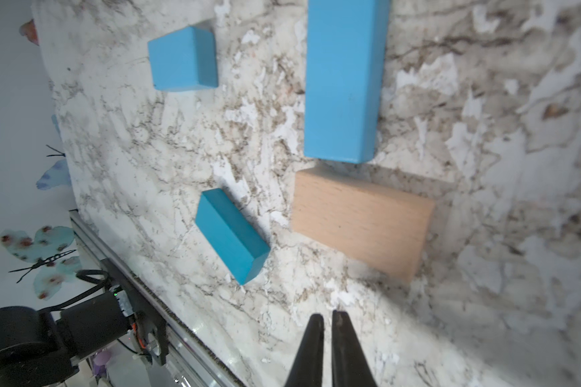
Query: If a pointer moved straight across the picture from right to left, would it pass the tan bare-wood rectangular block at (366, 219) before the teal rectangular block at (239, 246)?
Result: yes
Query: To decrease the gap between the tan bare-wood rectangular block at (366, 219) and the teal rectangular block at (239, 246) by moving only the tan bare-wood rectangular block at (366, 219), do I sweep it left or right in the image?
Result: left
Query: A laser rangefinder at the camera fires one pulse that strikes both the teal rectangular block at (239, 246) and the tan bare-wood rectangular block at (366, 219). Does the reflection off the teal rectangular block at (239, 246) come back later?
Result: yes
